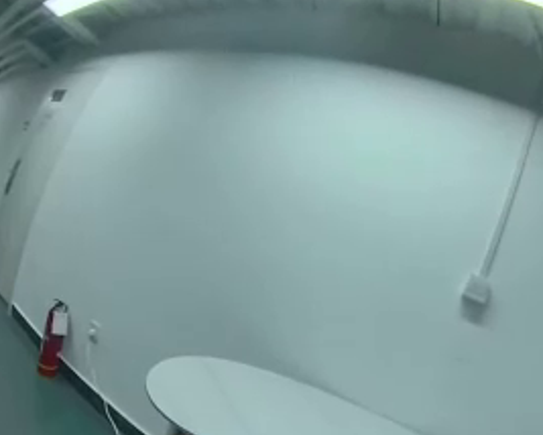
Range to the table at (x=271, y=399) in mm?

825 mm

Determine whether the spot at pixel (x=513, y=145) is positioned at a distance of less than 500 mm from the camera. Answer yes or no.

no

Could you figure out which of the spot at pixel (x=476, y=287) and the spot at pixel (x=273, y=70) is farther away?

the spot at pixel (x=273, y=70)

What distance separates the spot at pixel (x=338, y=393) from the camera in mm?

1004 mm

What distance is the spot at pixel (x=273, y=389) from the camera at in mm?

904 mm

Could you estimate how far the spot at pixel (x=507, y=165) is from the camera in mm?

1002 mm

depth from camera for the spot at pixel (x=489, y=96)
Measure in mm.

1143 mm

